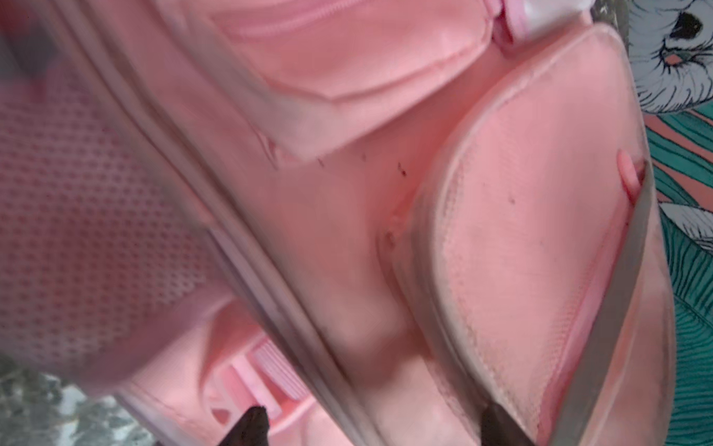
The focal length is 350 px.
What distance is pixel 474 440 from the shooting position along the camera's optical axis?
114 millimetres

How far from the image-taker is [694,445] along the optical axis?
1.850 feet

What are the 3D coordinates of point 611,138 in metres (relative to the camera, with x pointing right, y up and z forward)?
(0.136, 0.042, 0.181)

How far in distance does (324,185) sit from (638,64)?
741 mm

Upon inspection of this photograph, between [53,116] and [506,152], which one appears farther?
[506,152]

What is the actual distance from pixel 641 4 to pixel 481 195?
2.396 ft

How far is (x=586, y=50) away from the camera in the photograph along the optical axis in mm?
167

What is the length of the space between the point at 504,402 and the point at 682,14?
736 millimetres

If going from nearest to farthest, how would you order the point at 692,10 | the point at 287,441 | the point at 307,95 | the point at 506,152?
the point at 307,95 → the point at 506,152 → the point at 287,441 → the point at 692,10

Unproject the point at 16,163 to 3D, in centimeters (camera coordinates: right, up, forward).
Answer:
(-8.4, 1.4, 9.1)

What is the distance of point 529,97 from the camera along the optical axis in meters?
0.131

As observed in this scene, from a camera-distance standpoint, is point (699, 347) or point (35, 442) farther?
point (699, 347)

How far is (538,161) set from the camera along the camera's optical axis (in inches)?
5.20

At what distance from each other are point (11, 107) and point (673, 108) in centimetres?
77.6

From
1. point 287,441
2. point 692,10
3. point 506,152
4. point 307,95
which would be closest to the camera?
point 307,95

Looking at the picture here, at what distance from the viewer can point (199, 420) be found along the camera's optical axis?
0.399 ft

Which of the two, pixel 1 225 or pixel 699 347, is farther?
pixel 699 347

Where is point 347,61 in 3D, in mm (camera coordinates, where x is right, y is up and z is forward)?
(-2, 39, 92)

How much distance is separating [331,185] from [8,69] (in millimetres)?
83

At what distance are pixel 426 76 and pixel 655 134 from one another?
0.682 m

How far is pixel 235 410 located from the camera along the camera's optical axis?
0.431 ft

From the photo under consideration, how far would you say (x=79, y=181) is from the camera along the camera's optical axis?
0.097 metres

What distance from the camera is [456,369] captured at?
10.3 centimetres
